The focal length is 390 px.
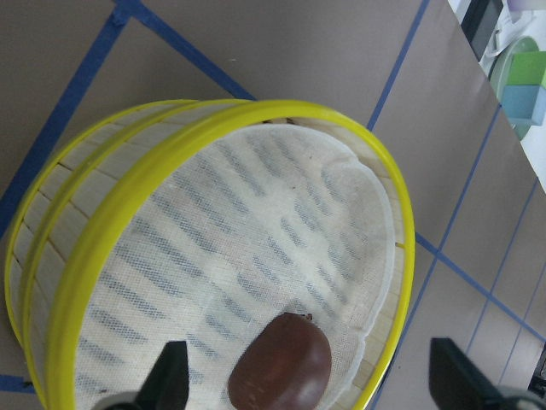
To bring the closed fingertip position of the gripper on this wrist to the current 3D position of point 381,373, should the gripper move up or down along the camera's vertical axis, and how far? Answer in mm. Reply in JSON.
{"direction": "down", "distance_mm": 60}

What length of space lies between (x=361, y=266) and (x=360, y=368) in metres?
0.073

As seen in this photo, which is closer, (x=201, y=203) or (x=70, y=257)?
(x=70, y=257)

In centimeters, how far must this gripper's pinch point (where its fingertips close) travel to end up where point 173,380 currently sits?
5.7

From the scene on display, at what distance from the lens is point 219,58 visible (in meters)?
0.284

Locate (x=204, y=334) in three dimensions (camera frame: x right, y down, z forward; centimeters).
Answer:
(-4.0, 7.2, 21.7)

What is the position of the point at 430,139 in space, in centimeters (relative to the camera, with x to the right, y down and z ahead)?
(18.6, -7.8, 47.8)

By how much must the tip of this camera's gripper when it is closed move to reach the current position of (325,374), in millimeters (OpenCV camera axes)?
(19, 50, 92)

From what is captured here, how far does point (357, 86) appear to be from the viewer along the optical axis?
38.0 cm

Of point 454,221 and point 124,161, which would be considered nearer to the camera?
point 124,161

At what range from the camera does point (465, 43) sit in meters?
0.482

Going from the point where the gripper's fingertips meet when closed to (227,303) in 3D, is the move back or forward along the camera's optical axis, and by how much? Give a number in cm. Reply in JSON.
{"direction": "forward", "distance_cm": 6.3}

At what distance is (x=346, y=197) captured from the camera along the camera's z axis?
0.857ft

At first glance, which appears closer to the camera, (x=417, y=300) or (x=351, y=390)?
(x=351, y=390)

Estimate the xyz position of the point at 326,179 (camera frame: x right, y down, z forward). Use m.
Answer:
(0.031, -0.015, 0.249)

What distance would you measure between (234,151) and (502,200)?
59.6 cm

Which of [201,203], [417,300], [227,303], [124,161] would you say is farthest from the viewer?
[417,300]

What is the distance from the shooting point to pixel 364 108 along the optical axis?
1.288 ft

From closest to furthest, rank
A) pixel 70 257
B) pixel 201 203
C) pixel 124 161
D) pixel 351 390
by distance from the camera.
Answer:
pixel 70 257 < pixel 124 161 < pixel 201 203 < pixel 351 390

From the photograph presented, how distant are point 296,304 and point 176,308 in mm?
87

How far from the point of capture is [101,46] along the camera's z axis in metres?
0.235

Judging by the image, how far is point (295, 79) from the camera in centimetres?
33.2

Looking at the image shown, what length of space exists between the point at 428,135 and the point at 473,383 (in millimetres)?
404

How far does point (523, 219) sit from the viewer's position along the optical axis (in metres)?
0.723

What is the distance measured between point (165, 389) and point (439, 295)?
0.537m

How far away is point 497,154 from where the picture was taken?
602 mm

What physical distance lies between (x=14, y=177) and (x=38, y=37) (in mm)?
78
